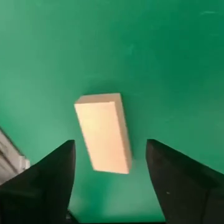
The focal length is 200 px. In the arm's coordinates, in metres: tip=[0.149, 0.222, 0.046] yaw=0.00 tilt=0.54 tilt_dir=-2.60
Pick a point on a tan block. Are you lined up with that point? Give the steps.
Tan block: at (103, 132)
Going straight down, the gripper lands at: (133, 106)
Error right in the image: about -0.016 m
Error up in the image: about -0.020 m
Image right, in the arm's axes = (cos(yaw), sin(yaw)) = (cos(0.00), sin(0.00)) = (1.000, 0.000)
Image up, in the arm's axes = (-sin(yaw), cos(yaw)) = (0.000, 1.000)
Move = error right * image right + error up * image up = -0.016 * (1.000, 0.000) + (-0.020) * (0.000, 1.000) = (-0.016, -0.020) m
Goal = tip + move = (0.149, 0.222) + (-0.016, -0.020) = (0.133, 0.202) m
Distance to move = sqrt((-0.016)^2 + (-0.020)^2) = 0.026 m
Lined up (within 0.02 m)? 0.026 >= 0.02, so no
